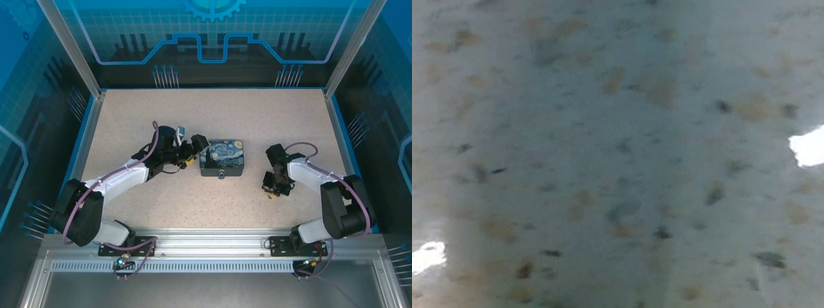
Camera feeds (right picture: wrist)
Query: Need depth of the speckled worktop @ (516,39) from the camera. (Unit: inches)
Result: 2.7 in
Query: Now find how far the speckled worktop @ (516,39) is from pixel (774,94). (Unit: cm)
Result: 3.2 cm
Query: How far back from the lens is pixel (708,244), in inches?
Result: 3.2 in
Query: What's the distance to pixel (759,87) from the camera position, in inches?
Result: 2.8 in
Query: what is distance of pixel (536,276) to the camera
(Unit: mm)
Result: 83 mm
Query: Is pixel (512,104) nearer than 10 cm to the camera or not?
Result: yes
